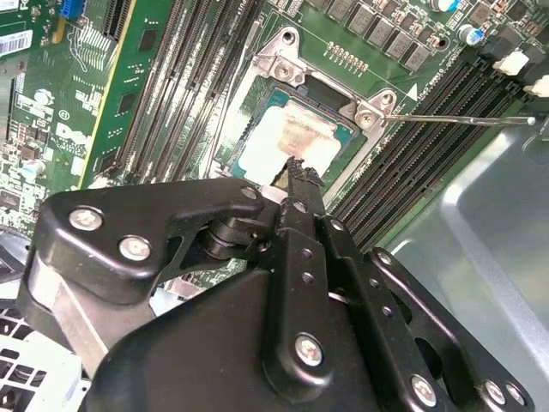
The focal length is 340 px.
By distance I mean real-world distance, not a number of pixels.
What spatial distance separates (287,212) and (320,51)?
8.3 cm

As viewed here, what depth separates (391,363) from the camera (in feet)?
0.23

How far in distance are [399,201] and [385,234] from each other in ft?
0.08

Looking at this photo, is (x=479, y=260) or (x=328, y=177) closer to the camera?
(x=479, y=260)

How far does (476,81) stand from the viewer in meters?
0.16

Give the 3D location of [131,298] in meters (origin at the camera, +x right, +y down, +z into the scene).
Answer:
(-0.028, 0.019, 0.067)

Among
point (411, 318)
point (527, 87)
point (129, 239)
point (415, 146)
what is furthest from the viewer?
point (415, 146)

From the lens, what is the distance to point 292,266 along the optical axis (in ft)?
0.27

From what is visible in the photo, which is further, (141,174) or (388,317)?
(141,174)

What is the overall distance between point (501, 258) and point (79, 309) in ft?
0.54

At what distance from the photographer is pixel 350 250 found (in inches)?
4.54

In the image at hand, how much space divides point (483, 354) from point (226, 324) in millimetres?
73

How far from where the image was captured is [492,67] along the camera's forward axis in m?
0.15

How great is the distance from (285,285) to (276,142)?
0.356ft

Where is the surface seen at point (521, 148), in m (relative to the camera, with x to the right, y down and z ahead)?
(0.123, -0.028, 0.166)

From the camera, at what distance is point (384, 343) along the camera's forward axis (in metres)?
0.07

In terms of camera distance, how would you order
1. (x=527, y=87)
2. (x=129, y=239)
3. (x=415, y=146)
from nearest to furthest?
1. (x=129, y=239)
2. (x=527, y=87)
3. (x=415, y=146)

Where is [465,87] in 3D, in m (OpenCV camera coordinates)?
(0.091, -0.055, 0.159)

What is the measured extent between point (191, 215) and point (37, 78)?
0.438 ft

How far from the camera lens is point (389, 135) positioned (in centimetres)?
17.7

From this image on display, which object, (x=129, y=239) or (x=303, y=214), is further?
(x=303, y=214)

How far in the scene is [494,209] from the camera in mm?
166

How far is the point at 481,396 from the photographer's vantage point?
7.8 cm
